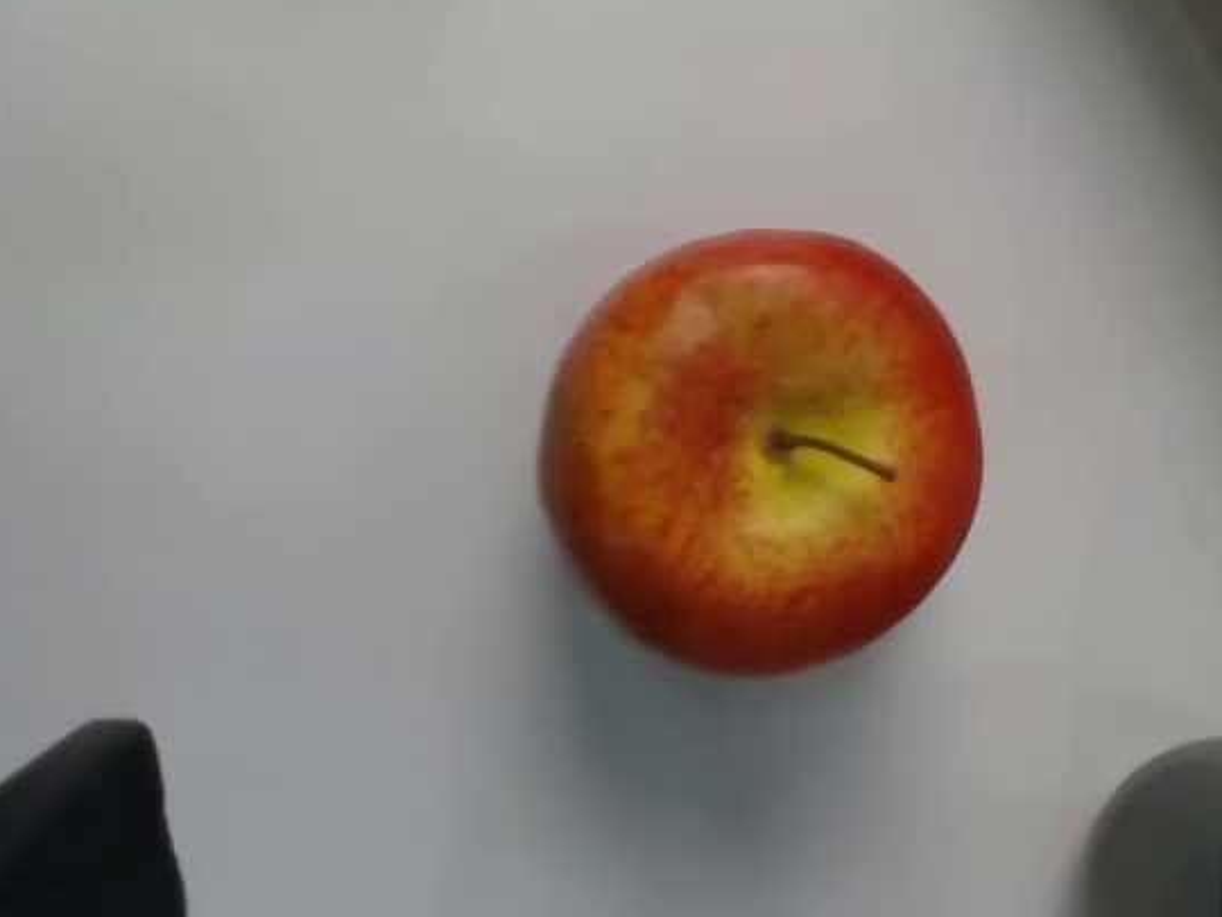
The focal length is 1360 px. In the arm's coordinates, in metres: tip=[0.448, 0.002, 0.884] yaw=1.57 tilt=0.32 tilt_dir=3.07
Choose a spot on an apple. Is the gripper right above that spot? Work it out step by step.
Apple: pixel (763, 440)
Spot straight below the gripper: (688, 529)
Offset right in the image ≈ 0.013 m
Offset up in the image ≈ 0.013 m
Image right, in the arm's axes = (cos(yaw), sin(yaw)) = (cos(1.57), sin(1.57)) = (0.001, 1.000)
Image up, in the arm's axes = (-sin(yaw), cos(yaw)) = (-1.000, 0.001)
Move = offset right × image right + offset up × image up = 0.013 × (0.001, 1.000) + 0.013 × (-1.000, 0.001) = (-0.013, 0.013) m
Target = tip + move = (0.448, 0.002) + (-0.013, 0.013) = (0.435, 0.015) m
Distance to move = √((-0.013)² + 0.013²) = 0.018 m
Lined up (within 0.02 m)? 0.018 < 0.02, so yes
